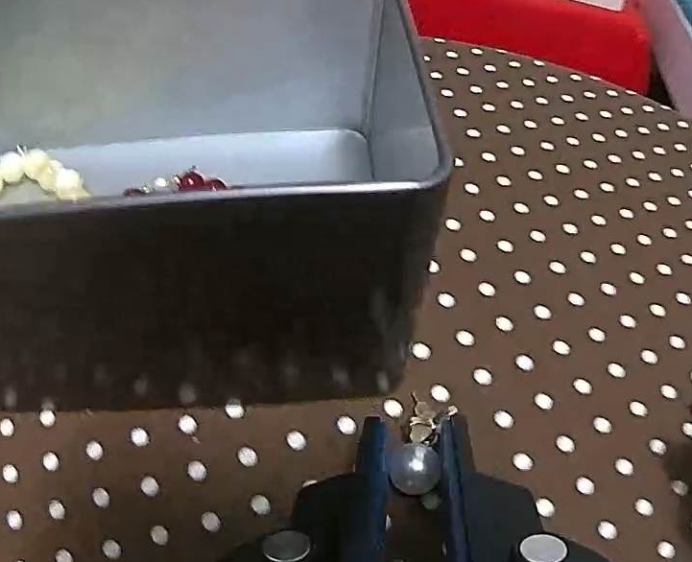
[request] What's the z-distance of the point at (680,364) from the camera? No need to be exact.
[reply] roughly 14 cm
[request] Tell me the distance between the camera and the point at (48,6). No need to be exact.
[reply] roughly 14 cm
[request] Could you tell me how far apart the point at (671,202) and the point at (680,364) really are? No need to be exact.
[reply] roughly 7 cm
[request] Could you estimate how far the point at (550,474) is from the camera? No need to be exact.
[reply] roughly 13 cm
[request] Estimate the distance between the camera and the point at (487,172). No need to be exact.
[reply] roughly 19 cm
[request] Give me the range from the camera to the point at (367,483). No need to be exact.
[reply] roughly 10 cm
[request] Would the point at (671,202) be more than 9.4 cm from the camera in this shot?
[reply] yes
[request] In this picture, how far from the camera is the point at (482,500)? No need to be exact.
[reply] roughly 9 cm
